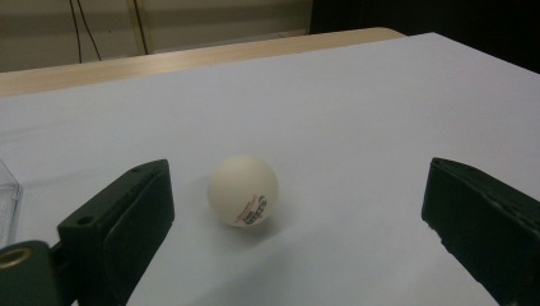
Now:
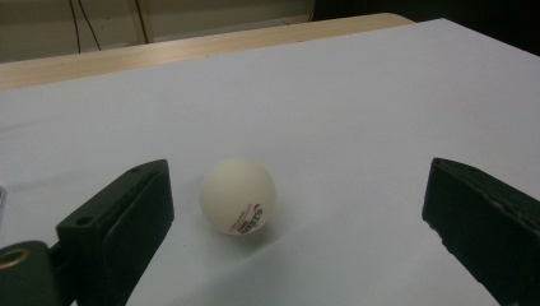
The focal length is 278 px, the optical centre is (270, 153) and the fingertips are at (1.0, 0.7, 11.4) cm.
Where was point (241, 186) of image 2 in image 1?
[247, 180]
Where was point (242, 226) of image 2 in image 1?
[248, 216]
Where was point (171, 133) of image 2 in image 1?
[174, 136]
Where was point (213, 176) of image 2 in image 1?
[220, 172]
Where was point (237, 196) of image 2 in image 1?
[243, 189]
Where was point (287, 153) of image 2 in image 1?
[288, 155]
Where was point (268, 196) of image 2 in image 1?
[271, 190]
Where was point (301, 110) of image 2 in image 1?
[300, 115]
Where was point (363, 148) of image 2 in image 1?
[362, 151]
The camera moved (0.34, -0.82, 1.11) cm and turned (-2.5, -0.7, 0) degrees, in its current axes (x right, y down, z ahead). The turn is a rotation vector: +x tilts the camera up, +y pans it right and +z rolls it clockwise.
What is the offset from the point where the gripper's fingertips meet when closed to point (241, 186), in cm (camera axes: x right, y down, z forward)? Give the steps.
Same point in image 1: (247, 180)
Lens distortion: small
Without the rotation = (247, 180) rotated by (2.5, 0.7, 0) degrees = (250, 168)
Disparity in y = 168 - 186 = -18 px
Pixels from centre = 168 - 153 = 15 px
Depth = (focal length * move down - pixels from centre * move ahead) / disparity = (278 * (-0.82) - 15 * 1.11) / (-18) = (-227.96 - 16.65) / (-18) = -244.61 / (-18) = 13.6 cm
Right of the camera = (x - centre x) * depth / focal length = (241 - 270) * 13.6 / 278 = -1.4 cm
Down from the camera = (y - centre y) * depth / focal length = (186 - 153) * 13.6 / 278 = 1.6 cm
Offset = (right, down, depth) - fingertips = (-1.4, 1.6, 13.6) - (1.0, 0.7, 11.4) = (-2.4, 0.9, 2.2) cm
Between the fingers? no
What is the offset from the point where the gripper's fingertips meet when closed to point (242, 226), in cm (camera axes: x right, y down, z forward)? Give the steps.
Same point in image 1: (248, 216)
Lens distortion: small
Without the rotation = (248, 216) rotated by (2.5, 0.7, 0) degrees = (252, 203)
Disparity in y = 203 - 226 = -23 px
Pixels from centre = 203 - 153 = 50 px
Depth = (focal length * move down - pixels from centre * move ahead) / disparity = (278 * (-0.82) - 50 * 1.11) / (-23) = (-227.96 - 55.5) / (-23) = -283.46 / (-23) = 12.3 cm
Right of the camera = (x - centre x) * depth / focal length = (242 - 270) * 12.3 / 278 = -1.2 cm
Down from the camera = (y - centre y) * depth / focal length = (226 - 153) * 12.3 / 278 = 3.2 cm
Offset = (right, down, depth) - fingertips = (-1.2, 3.2, 12.3) - (1.0, 0.7, 11.4) = (-2.2, 2.5, 0.9) cm
Between the fingers? no
